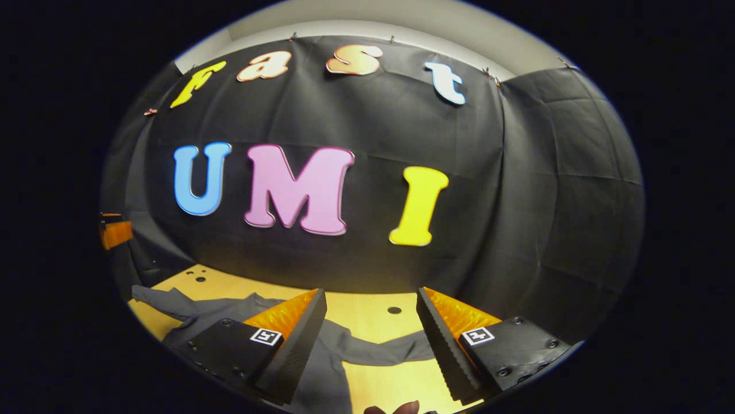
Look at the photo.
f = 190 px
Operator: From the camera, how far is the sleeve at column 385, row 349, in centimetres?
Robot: The sleeve at column 385, row 349 sits about 36.9 centimetres away.
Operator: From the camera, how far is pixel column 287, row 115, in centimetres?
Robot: Pixel column 287, row 115 sits about 50.8 centimetres away.
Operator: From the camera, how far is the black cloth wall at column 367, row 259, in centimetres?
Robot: The black cloth wall at column 367, row 259 sits about 65.8 centimetres away.
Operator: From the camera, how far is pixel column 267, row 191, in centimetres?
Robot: Pixel column 267, row 191 sits about 54.4 centimetres away.
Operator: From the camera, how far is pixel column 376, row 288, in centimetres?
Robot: Pixel column 376, row 288 sits about 70.0 centimetres away.
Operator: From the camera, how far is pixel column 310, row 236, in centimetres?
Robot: Pixel column 310, row 236 sits about 60.8 centimetres away.
